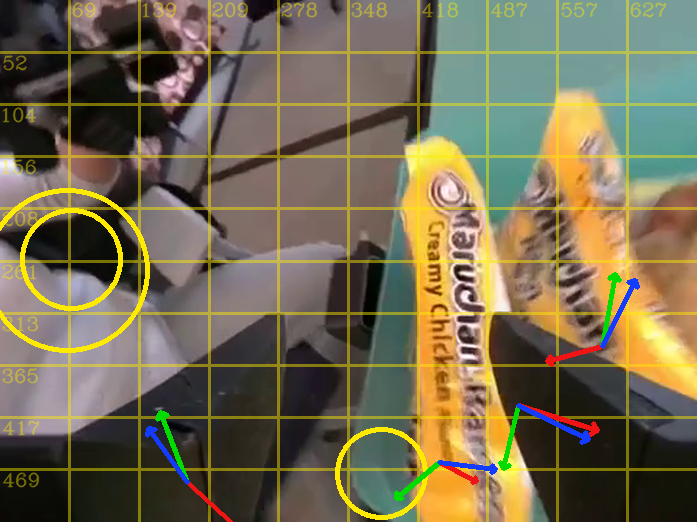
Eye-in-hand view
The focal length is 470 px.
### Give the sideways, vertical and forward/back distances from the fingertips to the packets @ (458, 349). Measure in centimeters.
The move is 1.8 cm to the right, 1.4 cm down and 2.1 cm forward.

